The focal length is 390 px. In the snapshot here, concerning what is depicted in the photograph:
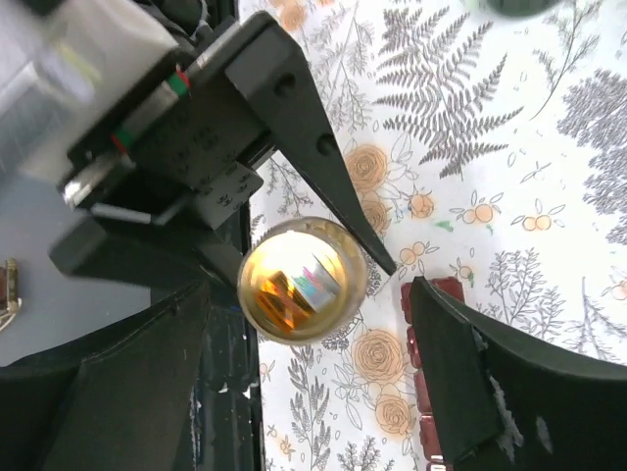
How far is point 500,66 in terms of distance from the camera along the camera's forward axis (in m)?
0.274

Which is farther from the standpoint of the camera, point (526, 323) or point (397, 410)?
point (397, 410)

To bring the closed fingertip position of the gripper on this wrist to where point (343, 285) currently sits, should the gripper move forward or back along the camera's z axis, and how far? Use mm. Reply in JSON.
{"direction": "back", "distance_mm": 22}

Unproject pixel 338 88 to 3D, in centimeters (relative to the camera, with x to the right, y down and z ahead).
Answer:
(2.1, -13.1, 33.3)

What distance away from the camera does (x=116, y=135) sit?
11.7 cm

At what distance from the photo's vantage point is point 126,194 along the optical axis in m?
0.141

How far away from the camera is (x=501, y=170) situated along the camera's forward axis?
26.5 cm

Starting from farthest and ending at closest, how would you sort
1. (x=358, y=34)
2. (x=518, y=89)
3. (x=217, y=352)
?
(x=217, y=352)
(x=358, y=34)
(x=518, y=89)

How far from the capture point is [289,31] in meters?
0.365

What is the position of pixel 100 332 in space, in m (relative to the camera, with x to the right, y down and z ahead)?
(-0.052, 0.023, 0.094)

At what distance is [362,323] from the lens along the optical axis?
0.295 meters

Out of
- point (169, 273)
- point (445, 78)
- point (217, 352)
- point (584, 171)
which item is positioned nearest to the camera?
point (169, 273)

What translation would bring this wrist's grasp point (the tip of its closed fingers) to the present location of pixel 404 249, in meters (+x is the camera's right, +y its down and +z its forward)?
(0.069, -0.012, 0.139)

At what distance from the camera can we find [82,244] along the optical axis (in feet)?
0.383

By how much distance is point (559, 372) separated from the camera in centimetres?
6.3

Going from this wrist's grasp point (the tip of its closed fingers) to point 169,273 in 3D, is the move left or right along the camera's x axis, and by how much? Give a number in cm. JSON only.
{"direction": "left", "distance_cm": 5.3}

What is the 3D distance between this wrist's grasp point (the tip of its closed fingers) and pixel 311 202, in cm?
18.7

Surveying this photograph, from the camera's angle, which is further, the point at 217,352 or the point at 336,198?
the point at 217,352

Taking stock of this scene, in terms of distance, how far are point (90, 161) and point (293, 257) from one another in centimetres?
7.2

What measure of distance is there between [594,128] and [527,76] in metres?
0.057

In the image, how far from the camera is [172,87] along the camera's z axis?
0.114 m

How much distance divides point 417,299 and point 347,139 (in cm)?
20.9

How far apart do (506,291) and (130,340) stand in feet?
0.780

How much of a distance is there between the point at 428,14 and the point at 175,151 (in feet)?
0.880

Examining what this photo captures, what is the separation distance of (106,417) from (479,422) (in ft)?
0.268

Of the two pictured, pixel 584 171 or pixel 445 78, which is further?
pixel 445 78

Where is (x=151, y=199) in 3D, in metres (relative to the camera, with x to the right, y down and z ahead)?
(-0.065, -0.016, 0.153)
